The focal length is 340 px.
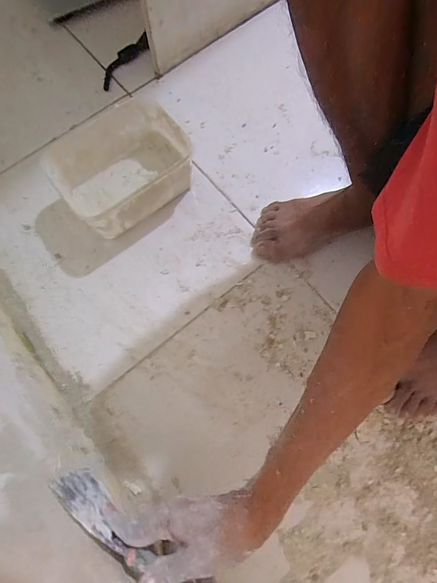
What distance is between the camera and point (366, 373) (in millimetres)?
284

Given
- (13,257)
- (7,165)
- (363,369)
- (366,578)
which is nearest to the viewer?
(363,369)

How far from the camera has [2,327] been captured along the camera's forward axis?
1.474 feet

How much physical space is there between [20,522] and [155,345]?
0.267 m

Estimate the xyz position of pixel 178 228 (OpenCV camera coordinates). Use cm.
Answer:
(-6.5, -10.2, 54.3)

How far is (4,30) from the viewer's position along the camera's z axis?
0.686m

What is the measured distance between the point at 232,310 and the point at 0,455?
32.1cm

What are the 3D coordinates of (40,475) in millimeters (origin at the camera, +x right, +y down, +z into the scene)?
(-159, 165, 301)

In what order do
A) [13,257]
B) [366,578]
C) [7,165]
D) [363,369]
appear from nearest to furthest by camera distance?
1. [363,369]
2. [366,578]
3. [13,257]
4. [7,165]

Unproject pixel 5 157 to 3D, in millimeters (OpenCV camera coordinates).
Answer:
(-369, -232, 586)

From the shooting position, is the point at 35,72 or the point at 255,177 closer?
the point at 255,177

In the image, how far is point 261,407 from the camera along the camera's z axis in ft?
1.537

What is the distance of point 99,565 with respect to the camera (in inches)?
11.58

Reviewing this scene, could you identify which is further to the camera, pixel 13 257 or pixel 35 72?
pixel 35 72

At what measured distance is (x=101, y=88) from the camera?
0.625m

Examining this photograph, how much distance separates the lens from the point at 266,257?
0.522 metres

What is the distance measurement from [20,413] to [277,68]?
0.703 m

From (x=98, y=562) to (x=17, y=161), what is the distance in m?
0.609

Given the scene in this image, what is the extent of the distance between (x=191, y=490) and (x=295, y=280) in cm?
32.6

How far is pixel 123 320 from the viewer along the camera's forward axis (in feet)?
1.649

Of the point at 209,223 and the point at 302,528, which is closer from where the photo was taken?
the point at 302,528

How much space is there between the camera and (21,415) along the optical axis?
0.340 metres

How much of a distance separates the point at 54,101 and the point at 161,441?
0.622m
